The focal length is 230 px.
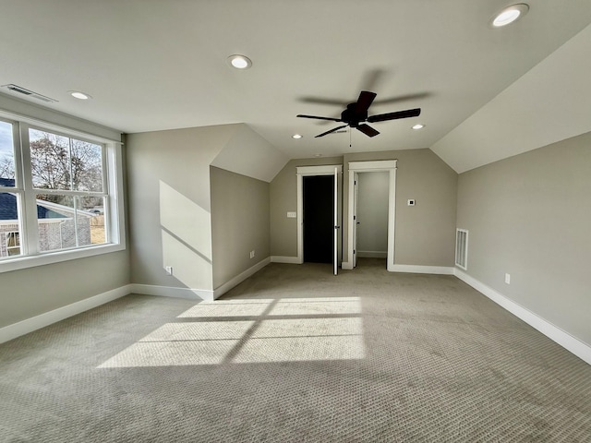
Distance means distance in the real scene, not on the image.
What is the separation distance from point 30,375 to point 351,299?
3314 millimetres

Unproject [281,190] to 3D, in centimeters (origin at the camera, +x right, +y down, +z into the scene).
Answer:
(-33, -72, 543)

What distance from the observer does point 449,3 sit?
4.15 feet

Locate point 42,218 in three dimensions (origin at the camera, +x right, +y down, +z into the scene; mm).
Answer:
(-2934, -37, 2699)

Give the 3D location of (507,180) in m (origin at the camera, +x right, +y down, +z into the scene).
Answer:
(2.80, -0.54, 3.09)

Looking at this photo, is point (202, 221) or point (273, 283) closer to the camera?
point (202, 221)

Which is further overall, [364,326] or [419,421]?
[364,326]

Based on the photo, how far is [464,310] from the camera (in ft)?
9.81

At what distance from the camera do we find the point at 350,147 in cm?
437

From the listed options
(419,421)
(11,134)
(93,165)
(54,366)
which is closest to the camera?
(419,421)

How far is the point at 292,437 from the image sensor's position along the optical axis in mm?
1366

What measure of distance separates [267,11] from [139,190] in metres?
3.22

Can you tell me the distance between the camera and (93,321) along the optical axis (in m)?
2.77

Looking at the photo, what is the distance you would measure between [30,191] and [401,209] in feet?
18.0

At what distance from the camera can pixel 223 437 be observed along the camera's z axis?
1368mm

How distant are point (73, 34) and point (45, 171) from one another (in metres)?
2.07

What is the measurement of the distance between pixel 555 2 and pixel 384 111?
1.49m

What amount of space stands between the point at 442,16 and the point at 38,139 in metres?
4.02

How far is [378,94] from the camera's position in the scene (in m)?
2.32

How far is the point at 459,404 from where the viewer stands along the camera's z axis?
158 cm

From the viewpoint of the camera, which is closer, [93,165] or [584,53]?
[584,53]

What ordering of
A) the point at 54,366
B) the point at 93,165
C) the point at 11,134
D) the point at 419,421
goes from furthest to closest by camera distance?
the point at 93,165, the point at 11,134, the point at 54,366, the point at 419,421

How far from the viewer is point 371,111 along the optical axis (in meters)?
2.73
